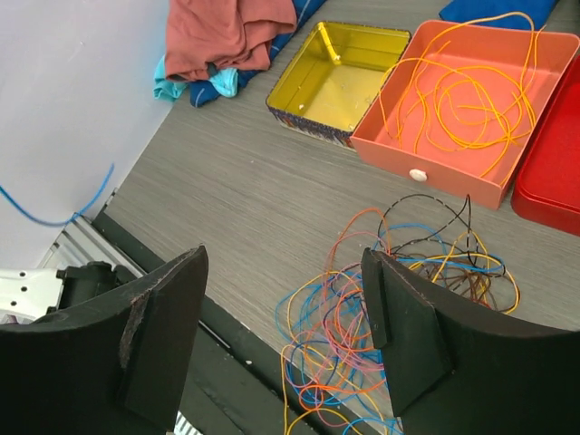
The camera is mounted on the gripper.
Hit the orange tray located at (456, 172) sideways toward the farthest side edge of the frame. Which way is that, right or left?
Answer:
Left
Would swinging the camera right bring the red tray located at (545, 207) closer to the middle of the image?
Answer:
Yes
